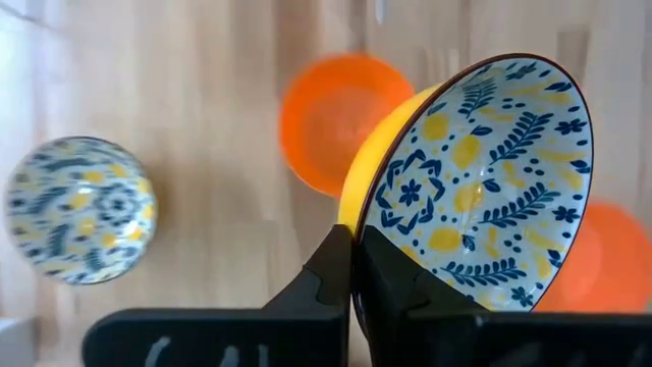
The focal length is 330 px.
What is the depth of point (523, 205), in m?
0.153
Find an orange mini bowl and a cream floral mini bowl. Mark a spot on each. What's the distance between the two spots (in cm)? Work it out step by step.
Orange mini bowl: pixel (349, 90), depth ≈ 30.7 cm
Cream floral mini bowl: pixel (79, 205), depth ≈ 30.1 cm
Gap across the image ≈ 27.1 cm
Depth gap = 30.7 − 30.1 = 0.6 cm
Total distance = √(gap across the image² + depth gap²) = √(27.1² + 0.6²) = 27.1 cm
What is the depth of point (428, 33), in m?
0.313
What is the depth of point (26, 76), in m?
0.312
